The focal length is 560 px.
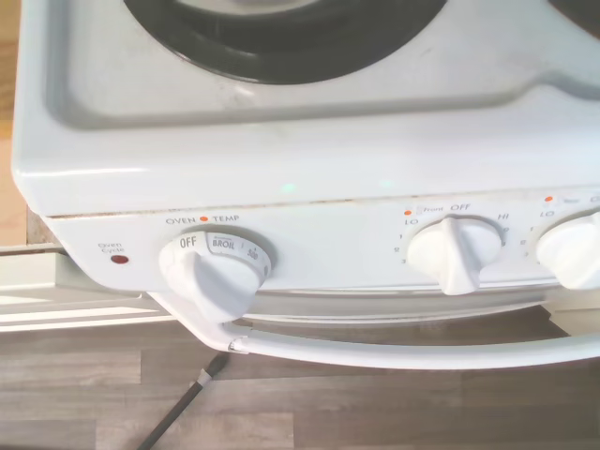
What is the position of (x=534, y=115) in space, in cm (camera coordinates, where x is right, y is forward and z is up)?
(10.3, 25.8, 5.1)

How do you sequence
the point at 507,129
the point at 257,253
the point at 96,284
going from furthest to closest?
the point at 96,284 → the point at 257,253 → the point at 507,129

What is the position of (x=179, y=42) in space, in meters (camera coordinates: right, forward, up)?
(-0.063, 0.276, 0.091)

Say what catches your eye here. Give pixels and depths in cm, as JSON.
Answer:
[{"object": "oven temperature knob", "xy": [207, 274], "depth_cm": 28.8}]

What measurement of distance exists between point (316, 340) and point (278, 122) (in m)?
0.189

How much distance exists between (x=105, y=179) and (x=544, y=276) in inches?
10.20

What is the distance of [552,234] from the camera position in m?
0.296

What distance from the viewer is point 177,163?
0.261 metres

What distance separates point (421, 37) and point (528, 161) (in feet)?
0.260

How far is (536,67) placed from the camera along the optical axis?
0.895 feet

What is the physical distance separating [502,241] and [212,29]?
0.189 metres

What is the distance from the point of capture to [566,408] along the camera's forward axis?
113.2cm

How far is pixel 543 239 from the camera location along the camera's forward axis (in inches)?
11.90

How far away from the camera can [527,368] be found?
1.147 m

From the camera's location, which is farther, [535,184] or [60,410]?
[60,410]

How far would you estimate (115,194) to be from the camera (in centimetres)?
27.2

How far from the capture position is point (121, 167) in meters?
0.261

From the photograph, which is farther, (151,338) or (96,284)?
(151,338)
